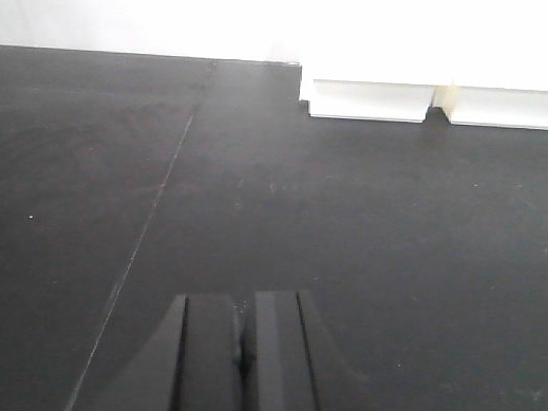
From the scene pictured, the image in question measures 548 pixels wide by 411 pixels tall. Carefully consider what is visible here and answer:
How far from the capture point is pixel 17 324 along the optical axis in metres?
0.304

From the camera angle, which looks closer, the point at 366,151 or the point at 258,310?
the point at 258,310

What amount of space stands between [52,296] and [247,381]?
276 mm

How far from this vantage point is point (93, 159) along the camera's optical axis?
479mm

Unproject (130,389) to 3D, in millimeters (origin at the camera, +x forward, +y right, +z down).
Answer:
(79, -22, 28)

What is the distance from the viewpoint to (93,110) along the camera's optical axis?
1.885 feet

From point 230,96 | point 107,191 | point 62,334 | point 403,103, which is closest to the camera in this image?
point 62,334

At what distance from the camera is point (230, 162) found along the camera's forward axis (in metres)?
0.490

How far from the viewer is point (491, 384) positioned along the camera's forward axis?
298mm

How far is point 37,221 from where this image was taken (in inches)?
15.41

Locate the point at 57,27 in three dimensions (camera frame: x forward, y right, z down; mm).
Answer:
(755, -318, -262)

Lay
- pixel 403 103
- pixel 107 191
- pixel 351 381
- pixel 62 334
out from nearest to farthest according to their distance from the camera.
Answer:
pixel 351 381 < pixel 62 334 < pixel 107 191 < pixel 403 103

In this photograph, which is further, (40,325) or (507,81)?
(507,81)

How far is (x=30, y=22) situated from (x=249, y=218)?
0.554 metres

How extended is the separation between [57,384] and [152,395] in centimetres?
22.8

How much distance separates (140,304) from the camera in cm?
32.6

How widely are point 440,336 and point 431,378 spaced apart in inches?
1.37

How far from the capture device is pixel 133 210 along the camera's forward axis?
412 millimetres

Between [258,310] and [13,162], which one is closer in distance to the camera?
[258,310]

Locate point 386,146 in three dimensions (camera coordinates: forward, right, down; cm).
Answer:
(53.8, 11.4, -6.0)

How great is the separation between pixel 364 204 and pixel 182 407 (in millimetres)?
375

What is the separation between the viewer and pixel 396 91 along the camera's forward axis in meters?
0.567

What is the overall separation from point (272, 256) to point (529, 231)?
206mm
